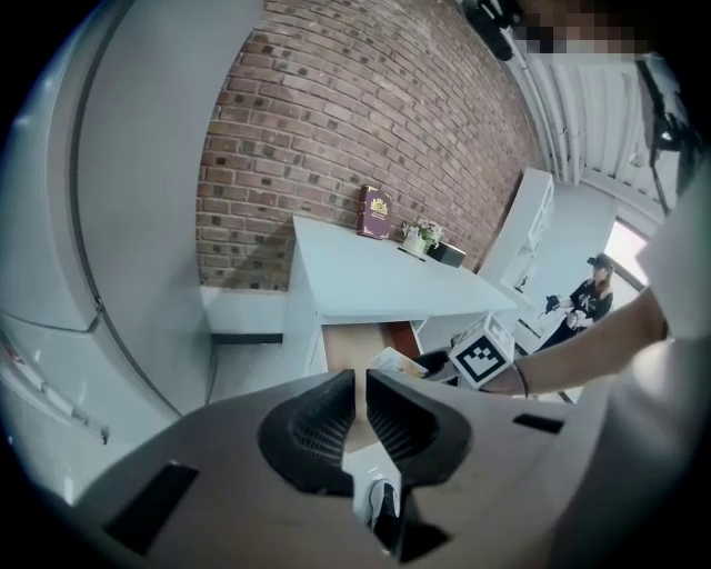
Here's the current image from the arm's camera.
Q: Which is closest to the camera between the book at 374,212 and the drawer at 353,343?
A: the drawer
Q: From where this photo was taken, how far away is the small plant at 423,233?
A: about 79.2 cm
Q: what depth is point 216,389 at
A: about 56.9 cm
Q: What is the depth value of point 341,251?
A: about 44.8 cm
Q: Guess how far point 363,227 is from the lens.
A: about 68.0 cm
